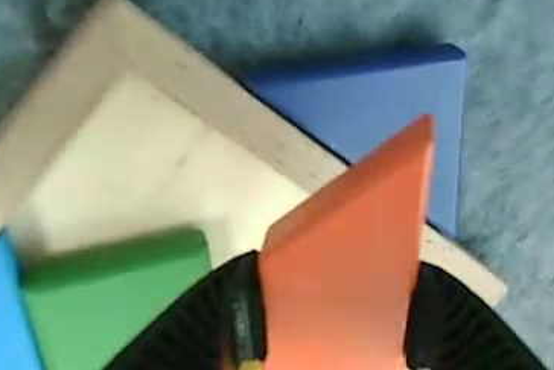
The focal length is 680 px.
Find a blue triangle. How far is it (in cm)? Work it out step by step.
Location: (350, 104)
Opposite edges: (346, 159), (425, 49)
Size in pixels = √((425 - 346)² + (159 - 49)²) = 135 px
Actual size ≈ 2.8 cm
Distance = focal length · actual size / size in pixels = 680 · 2.8 / 135 = 14.1 cm
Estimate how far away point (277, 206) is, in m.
0.146
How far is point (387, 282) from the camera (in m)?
0.114
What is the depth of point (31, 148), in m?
0.119
